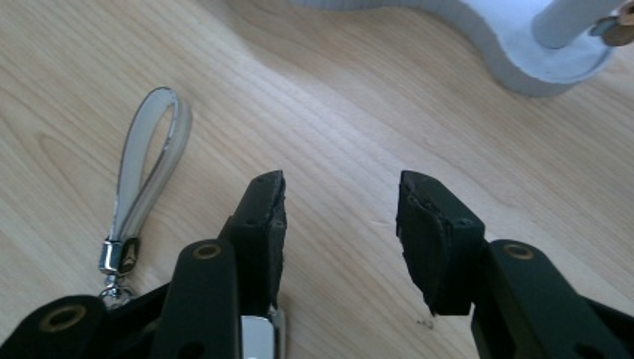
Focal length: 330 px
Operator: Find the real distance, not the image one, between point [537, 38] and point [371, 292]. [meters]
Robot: 0.146
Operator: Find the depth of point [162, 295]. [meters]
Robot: 0.067
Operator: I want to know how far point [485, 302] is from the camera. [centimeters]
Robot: 6.9
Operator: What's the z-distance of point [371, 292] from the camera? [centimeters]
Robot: 15.6
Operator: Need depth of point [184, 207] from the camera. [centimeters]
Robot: 16.3
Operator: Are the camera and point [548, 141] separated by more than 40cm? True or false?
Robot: False
